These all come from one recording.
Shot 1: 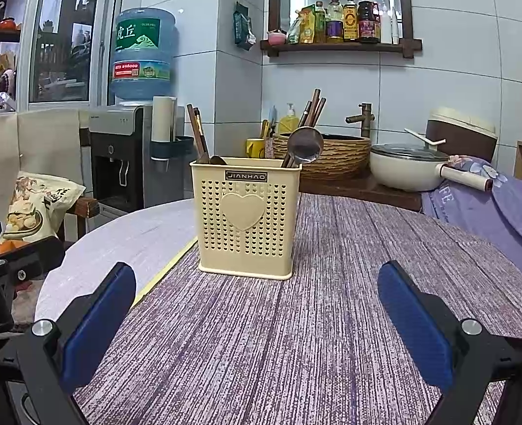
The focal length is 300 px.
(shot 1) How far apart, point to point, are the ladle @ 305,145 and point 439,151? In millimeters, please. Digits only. 783
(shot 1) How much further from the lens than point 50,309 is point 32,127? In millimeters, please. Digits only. 605
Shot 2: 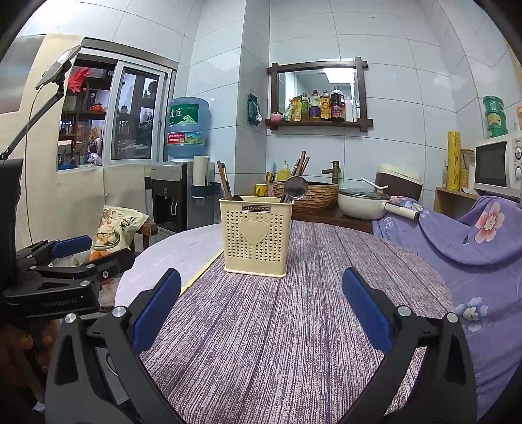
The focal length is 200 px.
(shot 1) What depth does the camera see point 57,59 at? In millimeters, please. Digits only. 967
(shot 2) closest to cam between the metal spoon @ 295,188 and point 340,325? point 340,325
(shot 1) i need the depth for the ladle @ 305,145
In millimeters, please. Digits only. 376
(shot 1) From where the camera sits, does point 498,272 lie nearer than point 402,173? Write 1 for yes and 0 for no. 1
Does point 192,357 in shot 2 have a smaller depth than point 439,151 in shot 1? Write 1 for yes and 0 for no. 1
